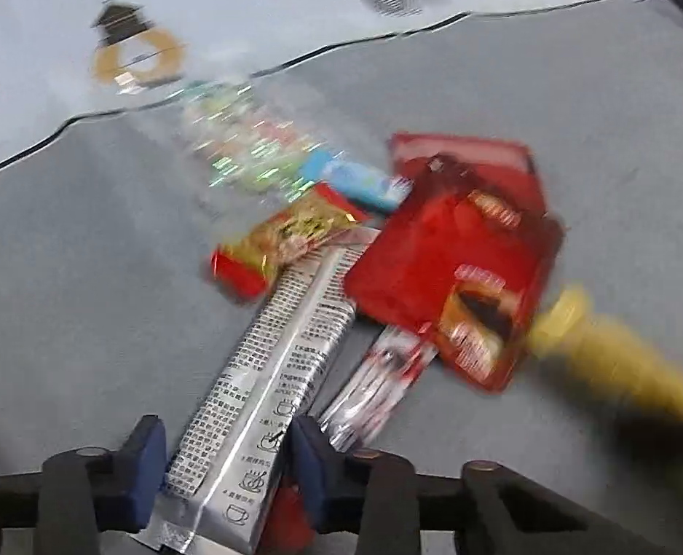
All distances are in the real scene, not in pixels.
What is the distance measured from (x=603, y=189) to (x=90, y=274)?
29.0cm

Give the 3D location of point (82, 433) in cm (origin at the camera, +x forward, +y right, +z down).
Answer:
(15.9, -8.3, 5.2)

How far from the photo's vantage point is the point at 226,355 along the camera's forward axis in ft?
0.626

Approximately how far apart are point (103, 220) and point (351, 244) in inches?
4.36

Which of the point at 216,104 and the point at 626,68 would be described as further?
the point at 626,68

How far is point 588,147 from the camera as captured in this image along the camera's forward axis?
0.339 meters

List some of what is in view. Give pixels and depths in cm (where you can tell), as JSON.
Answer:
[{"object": "red-and-white sachet", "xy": [381, 384], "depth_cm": 19.0}, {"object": "grey bed cover", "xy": [13, 323], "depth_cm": 18.2}, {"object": "small red-gold packet", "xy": [290, 242], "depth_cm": 22.2}, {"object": "silver sachet", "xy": [275, 395], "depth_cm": 16.4}, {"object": "clear candy bag", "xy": [246, 140]}, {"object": "red pouch", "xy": [461, 279], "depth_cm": 22.1}]

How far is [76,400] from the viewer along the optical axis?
167 mm

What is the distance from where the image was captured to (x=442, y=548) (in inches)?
5.83

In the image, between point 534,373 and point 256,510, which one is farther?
point 534,373

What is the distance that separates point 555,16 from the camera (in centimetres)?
52.7

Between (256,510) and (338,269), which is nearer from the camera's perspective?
(256,510)

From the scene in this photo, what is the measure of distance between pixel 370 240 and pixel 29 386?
0.479 feet

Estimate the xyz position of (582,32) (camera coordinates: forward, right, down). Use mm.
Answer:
(510, 274, -262)

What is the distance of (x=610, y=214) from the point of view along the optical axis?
0.957ft

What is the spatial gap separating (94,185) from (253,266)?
0.315 feet

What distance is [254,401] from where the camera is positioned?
16.2 centimetres

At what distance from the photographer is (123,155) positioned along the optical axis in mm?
257
